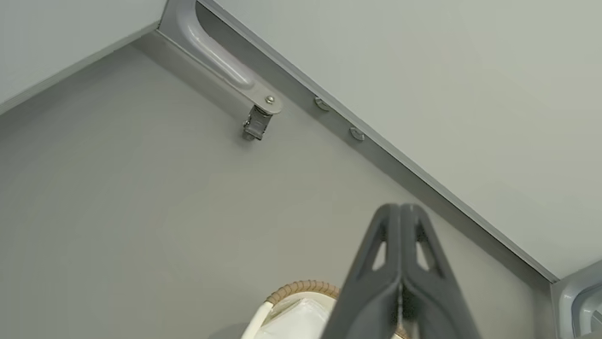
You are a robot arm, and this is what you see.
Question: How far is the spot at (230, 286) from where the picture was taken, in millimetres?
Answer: Roughly 569 millimetres.

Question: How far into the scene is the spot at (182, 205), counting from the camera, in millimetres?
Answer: The camera is 608 millimetres from the spot at (182, 205).

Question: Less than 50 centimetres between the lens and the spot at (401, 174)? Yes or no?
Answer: No.

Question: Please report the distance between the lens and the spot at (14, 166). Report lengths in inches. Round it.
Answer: That's 21 inches.

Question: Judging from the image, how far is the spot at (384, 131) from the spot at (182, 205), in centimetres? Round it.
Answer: Looks like 38 centimetres.

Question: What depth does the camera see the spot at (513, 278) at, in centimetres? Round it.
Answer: Its depth is about 87 centimetres.

